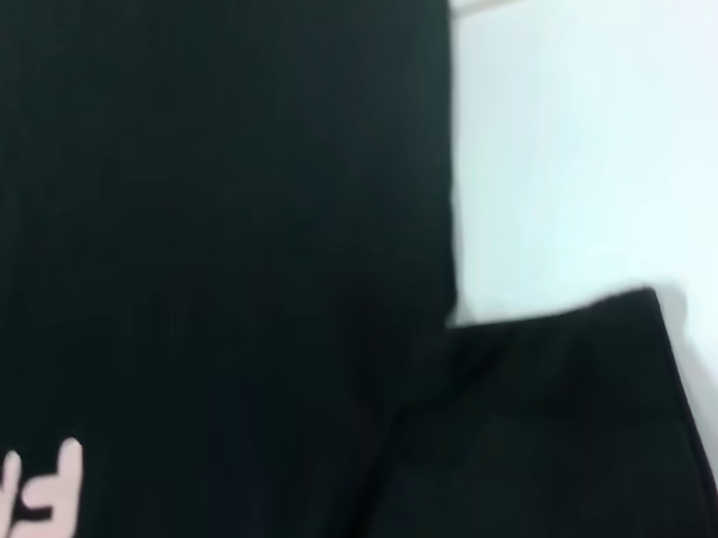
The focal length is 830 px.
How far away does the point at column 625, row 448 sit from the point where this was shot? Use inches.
10.2 inches
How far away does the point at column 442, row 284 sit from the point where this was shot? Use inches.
12.4 inches
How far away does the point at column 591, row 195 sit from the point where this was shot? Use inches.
11.7 inches
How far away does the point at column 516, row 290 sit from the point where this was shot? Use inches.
11.8 inches
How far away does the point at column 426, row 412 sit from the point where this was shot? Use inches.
11.8 inches
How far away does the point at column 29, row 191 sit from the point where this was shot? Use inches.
18.2 inches
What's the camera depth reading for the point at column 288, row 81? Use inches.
15.5 inches
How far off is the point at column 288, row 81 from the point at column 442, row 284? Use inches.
5.4 inches
